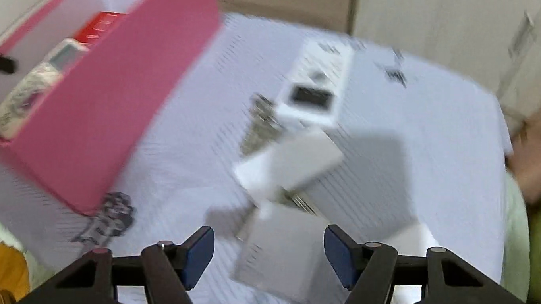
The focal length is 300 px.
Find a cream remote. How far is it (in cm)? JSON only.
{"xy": [311, 97], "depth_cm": 25.8}
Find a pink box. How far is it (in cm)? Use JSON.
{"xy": [77, 138], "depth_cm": 18.4}
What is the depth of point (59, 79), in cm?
15.7
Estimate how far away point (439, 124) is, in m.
0.257
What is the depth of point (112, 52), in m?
0.195
